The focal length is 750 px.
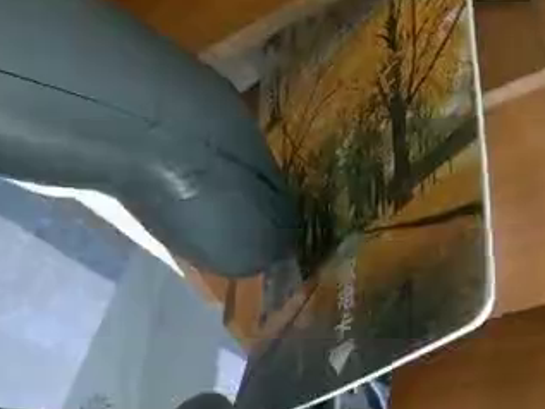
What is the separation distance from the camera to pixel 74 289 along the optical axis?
191.8 cm

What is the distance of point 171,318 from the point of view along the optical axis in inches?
53.06

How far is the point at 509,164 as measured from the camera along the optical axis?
0.18 metres

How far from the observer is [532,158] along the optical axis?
6.94 inches

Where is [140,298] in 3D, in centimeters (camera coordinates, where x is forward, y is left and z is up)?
(134.4, 23.8, -17.1)

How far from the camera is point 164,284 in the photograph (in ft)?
4.48

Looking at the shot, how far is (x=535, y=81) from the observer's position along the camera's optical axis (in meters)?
0.12

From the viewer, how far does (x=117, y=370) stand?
1277mm

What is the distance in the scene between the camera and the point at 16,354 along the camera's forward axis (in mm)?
2282

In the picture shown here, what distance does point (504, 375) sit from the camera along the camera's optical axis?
198 mm
